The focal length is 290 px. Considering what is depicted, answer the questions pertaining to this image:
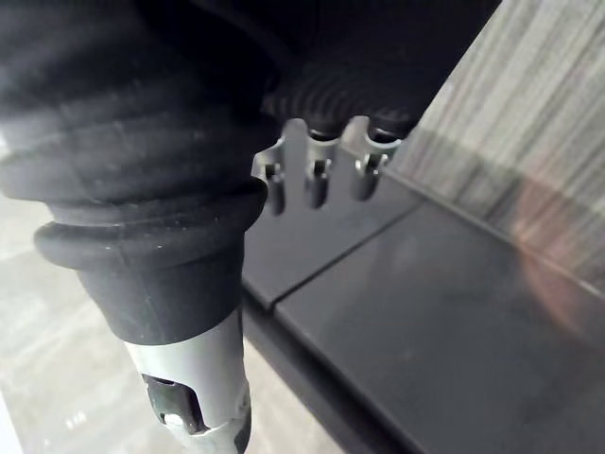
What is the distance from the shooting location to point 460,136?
23.32 inches

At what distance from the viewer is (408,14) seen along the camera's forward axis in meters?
0.055

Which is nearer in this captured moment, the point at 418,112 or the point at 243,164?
the point at 243,164

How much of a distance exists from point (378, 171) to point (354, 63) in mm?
103

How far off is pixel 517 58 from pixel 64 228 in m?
0.682

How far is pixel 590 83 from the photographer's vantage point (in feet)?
1.457

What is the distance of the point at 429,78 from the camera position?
7.5 cm

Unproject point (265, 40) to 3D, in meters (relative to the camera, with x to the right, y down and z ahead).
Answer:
(-0.005, -0.033, 0.047)

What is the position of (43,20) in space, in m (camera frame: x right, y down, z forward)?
(-0.029, -0.025, 0.031)

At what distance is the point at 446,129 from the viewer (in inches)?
23.77

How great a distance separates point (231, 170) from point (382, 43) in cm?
4.3

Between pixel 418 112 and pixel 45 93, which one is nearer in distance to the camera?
pixel 45 93

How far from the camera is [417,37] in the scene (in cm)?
6.0

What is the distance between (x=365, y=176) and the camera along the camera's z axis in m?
0.168

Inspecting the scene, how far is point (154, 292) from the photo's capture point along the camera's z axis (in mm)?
53

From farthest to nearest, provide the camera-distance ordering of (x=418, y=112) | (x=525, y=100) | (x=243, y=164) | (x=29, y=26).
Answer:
(x=525, y=100), (x=418, y=112), (x=243, y=164), (x=29, y=26)

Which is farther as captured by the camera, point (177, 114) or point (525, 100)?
point (525, 100)

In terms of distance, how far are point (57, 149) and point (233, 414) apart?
7.2cm

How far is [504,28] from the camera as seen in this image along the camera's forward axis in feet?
1.564

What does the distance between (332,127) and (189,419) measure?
111 mm

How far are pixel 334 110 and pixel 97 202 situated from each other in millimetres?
64

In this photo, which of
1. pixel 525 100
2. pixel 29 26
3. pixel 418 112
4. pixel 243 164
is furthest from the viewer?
pixel 525 100

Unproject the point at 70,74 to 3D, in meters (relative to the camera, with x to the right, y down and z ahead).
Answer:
(-0.028, -0.020, 0.035)
